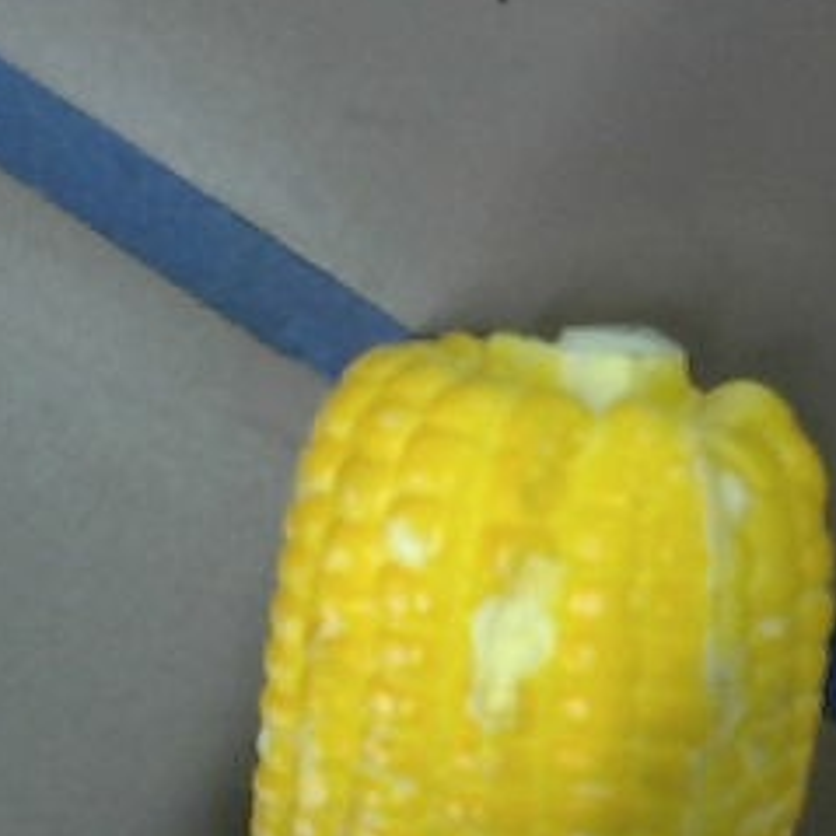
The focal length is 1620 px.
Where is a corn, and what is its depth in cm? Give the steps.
Position in the image: (554, 610)
Endpoints: (260, 765), (794, 812)
Size in the image = √((794 − 260)² + (812 − 765)²) = 536 px
True size ≈ 4.6 cm
Depth = focal length × true size ÷ size in the image = 1620 × 4.6 ÷ 536 = 13.9 cm
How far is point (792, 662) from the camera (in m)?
0.14
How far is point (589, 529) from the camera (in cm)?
12.8
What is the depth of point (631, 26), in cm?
17.0
